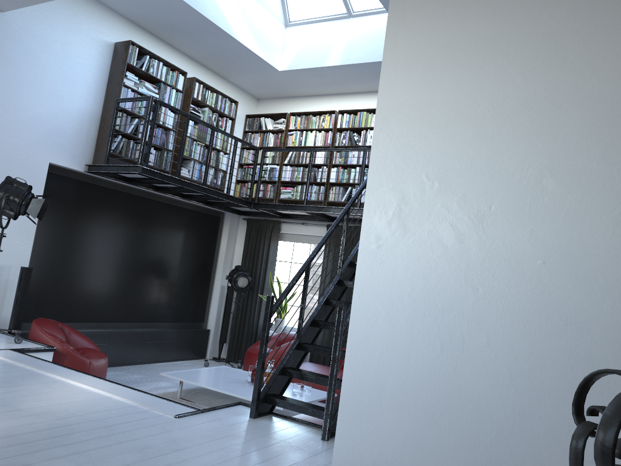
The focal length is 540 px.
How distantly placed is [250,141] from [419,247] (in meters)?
6.66

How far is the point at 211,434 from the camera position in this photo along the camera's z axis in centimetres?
317

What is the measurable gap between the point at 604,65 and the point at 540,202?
2.33ft

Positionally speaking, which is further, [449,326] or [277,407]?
[277,407]

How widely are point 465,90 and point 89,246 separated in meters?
5.52

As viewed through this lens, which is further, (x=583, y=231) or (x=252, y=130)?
(x=252, y=130)

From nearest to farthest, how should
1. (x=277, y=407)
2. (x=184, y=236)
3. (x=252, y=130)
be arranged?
(x=277, y=407) → (x=184, y=236) → (x=252, y=130)

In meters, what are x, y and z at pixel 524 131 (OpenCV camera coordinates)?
(1.06, -0.39, 2.65)

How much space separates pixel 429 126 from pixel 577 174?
2.56 feet

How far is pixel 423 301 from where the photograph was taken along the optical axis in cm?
275

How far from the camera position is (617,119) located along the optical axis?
2457 mm

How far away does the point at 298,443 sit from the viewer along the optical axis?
322 cm

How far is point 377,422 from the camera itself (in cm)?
276

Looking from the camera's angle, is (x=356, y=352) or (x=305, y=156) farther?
(x=305, y=156)

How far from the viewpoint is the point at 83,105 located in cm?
654

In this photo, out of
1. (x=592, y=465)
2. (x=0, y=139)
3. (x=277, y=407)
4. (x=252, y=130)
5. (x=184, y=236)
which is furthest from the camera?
(x=252, y=130)

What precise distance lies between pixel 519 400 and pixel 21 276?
526cm

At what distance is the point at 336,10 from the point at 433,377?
20.4 feet

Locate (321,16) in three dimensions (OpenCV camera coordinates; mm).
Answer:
(163, -2833, 7821)

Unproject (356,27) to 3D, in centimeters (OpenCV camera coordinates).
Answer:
(65, -258, 753)

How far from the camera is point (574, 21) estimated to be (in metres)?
2.63

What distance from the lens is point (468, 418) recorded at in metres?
2.55

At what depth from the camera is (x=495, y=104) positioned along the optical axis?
108 inches
